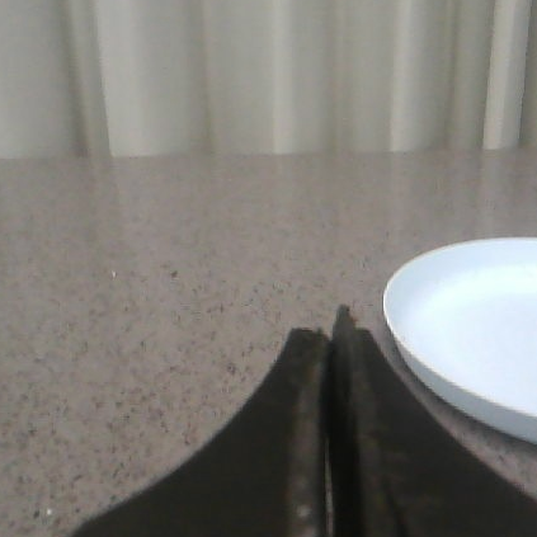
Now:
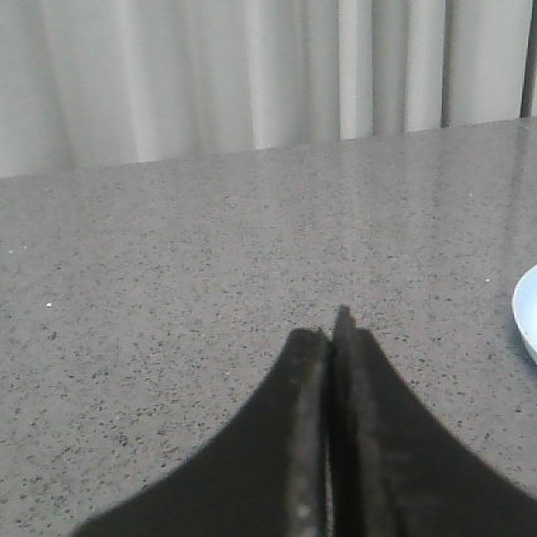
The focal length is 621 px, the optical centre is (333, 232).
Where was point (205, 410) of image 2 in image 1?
hidden
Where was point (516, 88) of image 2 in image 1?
out of view
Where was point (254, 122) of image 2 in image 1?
[392, 126]
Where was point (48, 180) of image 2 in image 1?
[188, 162]
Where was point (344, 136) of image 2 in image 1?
[486, 148]
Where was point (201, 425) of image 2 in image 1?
hidden
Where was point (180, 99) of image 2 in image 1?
[322, 95]
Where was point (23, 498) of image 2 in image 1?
[119, 402]
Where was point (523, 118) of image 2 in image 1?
out of view
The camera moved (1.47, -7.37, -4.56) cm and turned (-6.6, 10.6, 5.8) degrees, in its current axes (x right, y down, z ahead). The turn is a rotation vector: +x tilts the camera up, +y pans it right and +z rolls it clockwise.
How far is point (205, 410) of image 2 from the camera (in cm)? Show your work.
Match in image 1: hidden, so can't triangulate
Depth by eye ≈ 35.2 cm
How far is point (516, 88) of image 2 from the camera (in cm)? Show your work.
Match in image 1: out of view, so can't triangulate
Depth by eye ≈ 80.0 cm
